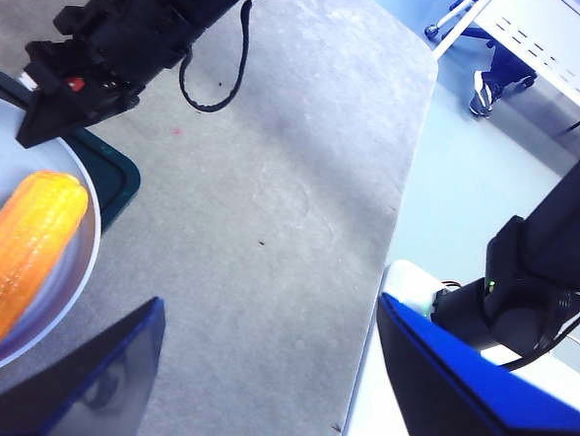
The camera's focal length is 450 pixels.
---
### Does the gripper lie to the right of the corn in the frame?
Yes.

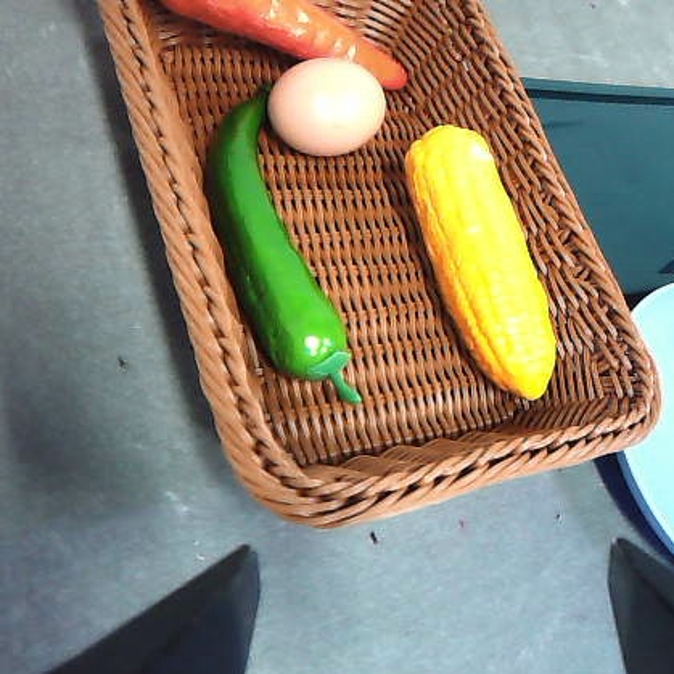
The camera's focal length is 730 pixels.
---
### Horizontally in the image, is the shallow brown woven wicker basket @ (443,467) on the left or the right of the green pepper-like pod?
Right.

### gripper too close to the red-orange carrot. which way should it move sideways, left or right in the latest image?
Right.

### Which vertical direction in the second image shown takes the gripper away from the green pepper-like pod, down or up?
Down.

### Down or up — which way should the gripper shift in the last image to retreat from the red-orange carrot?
Down.

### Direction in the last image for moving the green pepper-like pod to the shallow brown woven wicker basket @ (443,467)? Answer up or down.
Down.

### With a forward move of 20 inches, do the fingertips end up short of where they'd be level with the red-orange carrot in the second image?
No.

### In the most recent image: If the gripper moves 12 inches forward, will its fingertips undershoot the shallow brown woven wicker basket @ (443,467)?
No.

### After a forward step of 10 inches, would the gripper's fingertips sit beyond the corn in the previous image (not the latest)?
Yes.

